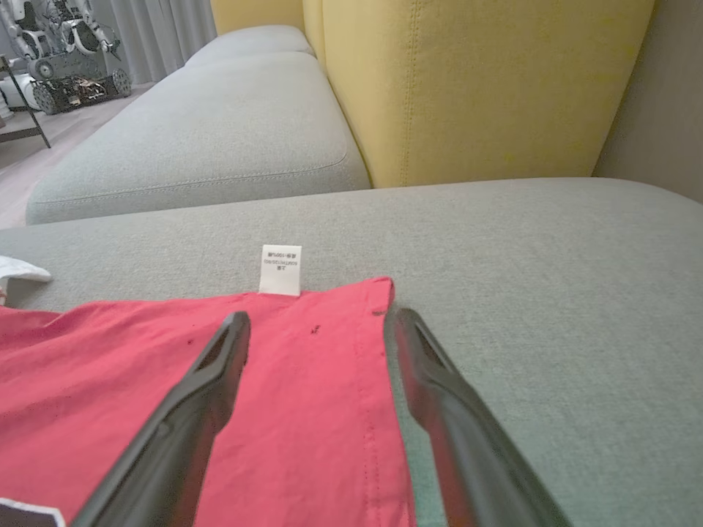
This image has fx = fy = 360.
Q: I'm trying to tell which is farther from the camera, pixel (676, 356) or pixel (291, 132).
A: Pixel (291, 132).
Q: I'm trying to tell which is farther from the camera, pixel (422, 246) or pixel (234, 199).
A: Pixel (234, 199).
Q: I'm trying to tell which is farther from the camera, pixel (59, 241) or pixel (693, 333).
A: Pixel (59, 241).
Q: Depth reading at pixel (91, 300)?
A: Approximately 0.237 metres.
